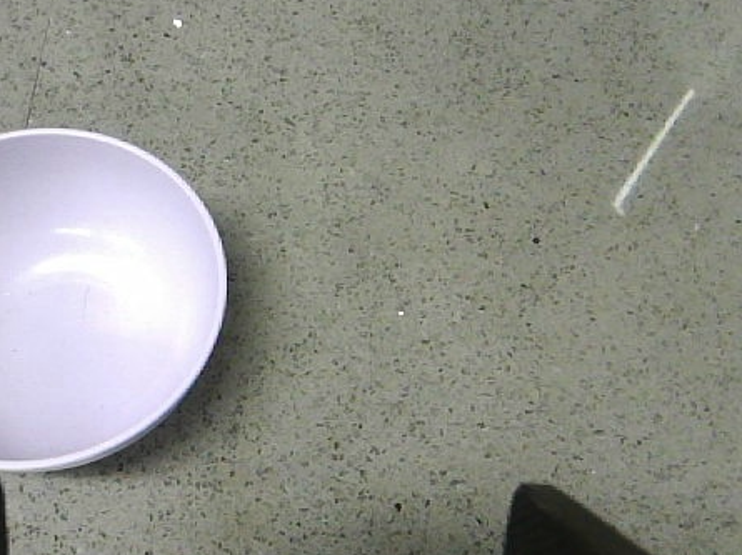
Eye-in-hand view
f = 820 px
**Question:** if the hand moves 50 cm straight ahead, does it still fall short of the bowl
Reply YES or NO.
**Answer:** NO

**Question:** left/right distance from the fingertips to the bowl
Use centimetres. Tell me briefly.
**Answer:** 9.0 cm left, roughly.

